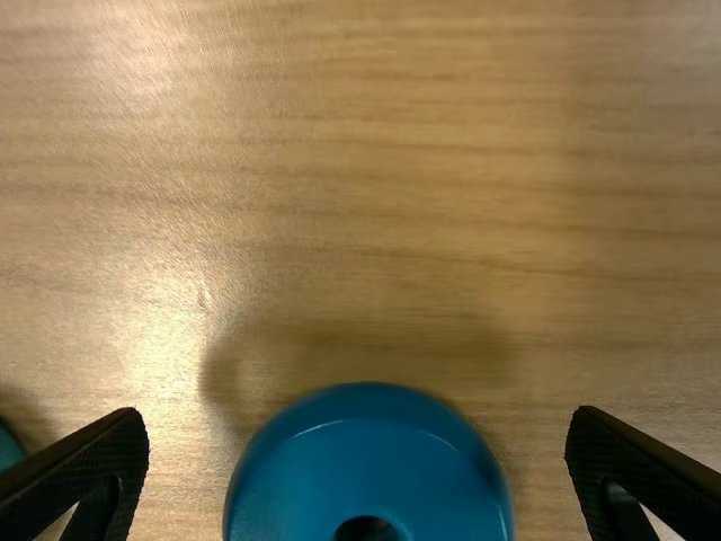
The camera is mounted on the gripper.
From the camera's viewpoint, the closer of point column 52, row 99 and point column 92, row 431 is point column 92, row 431.
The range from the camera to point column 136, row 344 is 0.113 m.
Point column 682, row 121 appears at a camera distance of 0.101 m.
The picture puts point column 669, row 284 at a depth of 0.105 m.
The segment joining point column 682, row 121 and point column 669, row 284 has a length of 0.038 m.
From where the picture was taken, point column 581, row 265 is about 0.105 m away.
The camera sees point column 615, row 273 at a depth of 0.105 m.
